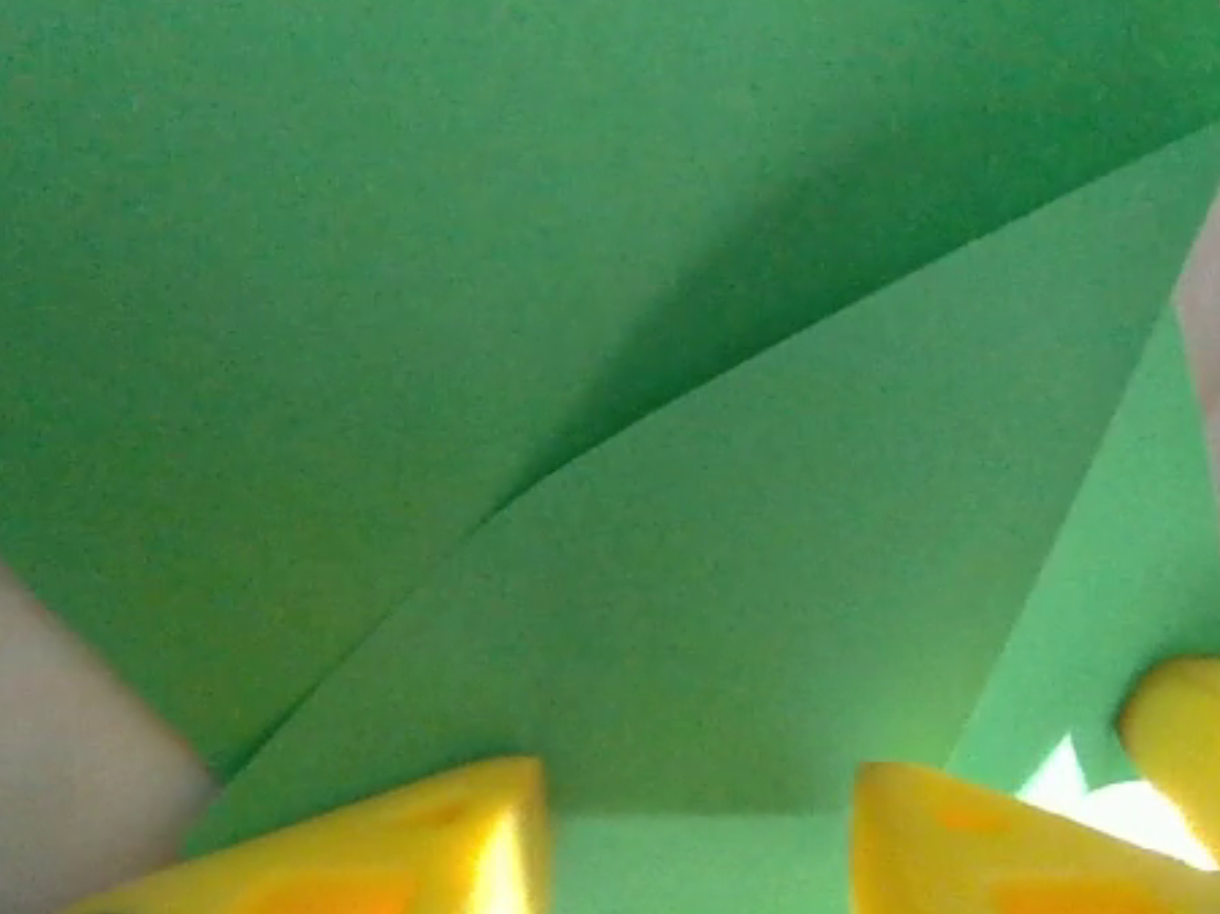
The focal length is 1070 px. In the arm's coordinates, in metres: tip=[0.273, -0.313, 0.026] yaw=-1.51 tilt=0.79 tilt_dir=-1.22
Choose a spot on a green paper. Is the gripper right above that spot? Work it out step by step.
Green paper: pixel (332, 136)
Where the gripper would land: (678, 800)
Offset right in the image ≈ -0.025 m
Offset up in the image ≈ 0.058 m
Image right, in the arm's axes = (cos(yaw), sin(yaw)) = (cos(-1.51), sin(-1.51)) = (0.061, -0.998)
Image up, in the arm's axes = (-sin(yaw), cos(yaw)) = (0.998, 0.061)
Move = offset right * image right + offset up * image up = -0.025 * (0.061, -0.998) + 0.058 * (0.998, 0.061) = (0.056, 0.028) m
Target = tip + move = (0.273, -0.313) + (0.056, 0.028) = (0.329, -0.285) m
Distance to move = sqrt(0.056^2 + 0.028^2) = 0.063 m
Lined up (within 0.02 m)? 0.063 >= 0.02, so no
